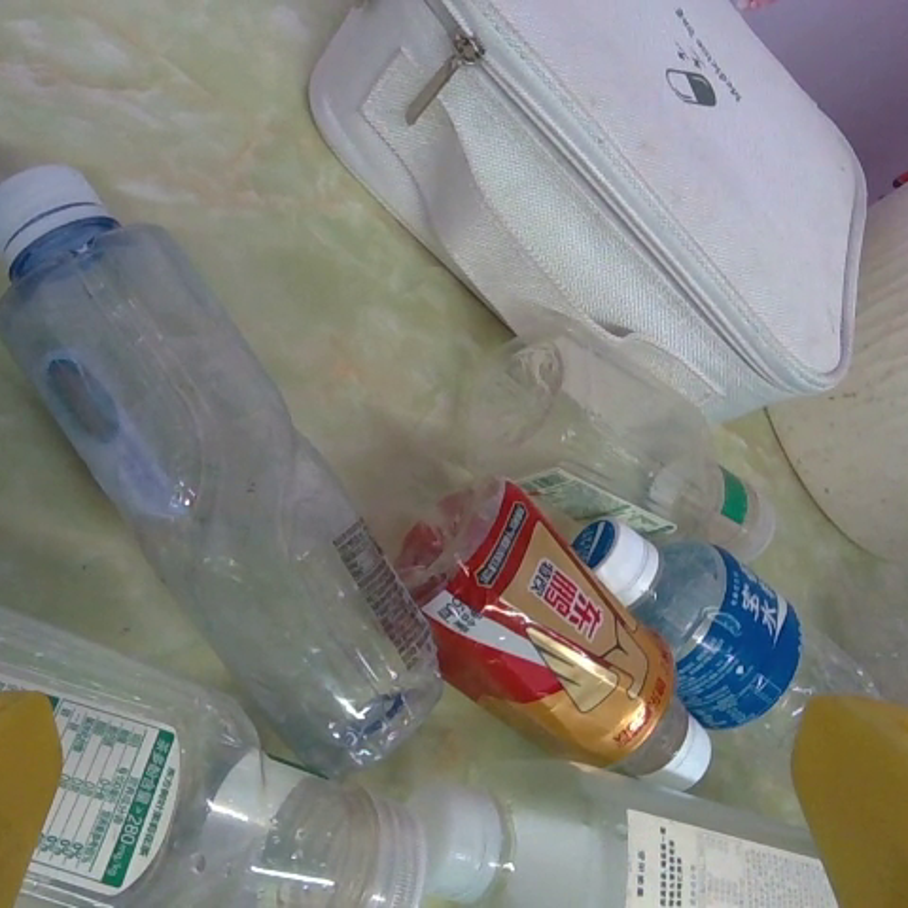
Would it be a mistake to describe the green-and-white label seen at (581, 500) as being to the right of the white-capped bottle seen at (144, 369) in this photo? No
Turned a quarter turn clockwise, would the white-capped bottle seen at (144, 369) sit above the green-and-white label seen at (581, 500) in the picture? Yes
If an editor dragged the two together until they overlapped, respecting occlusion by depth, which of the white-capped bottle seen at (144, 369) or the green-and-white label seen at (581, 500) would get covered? The green-and-white label
